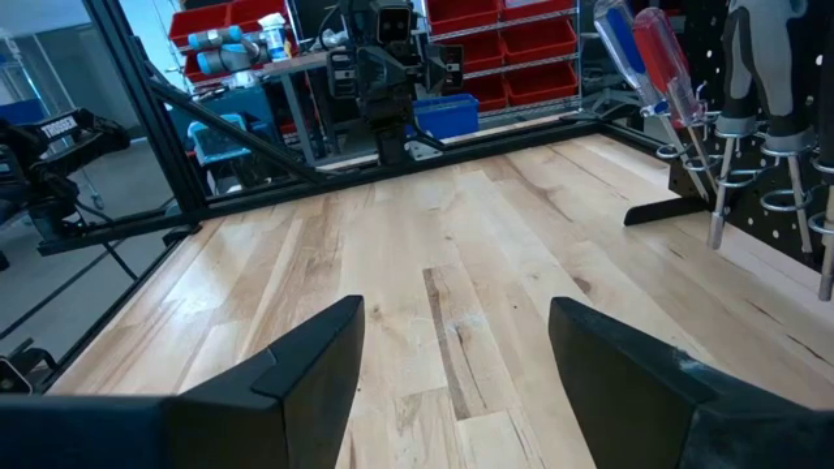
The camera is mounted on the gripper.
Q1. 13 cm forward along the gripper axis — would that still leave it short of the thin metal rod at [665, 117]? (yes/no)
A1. Yes.

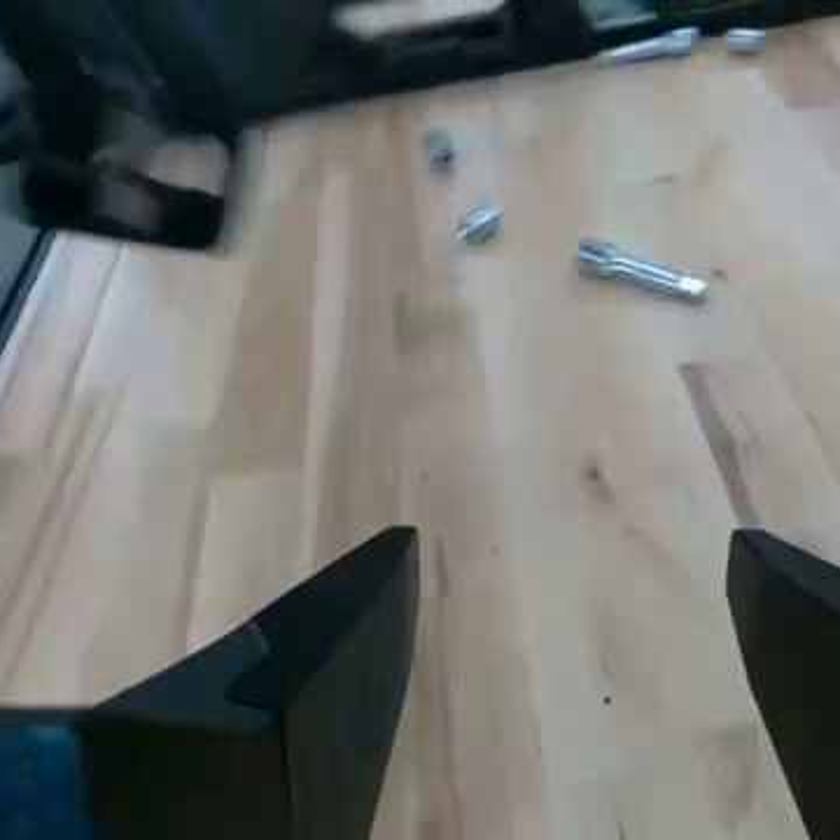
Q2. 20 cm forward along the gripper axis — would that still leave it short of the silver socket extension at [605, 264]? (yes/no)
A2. Yes.

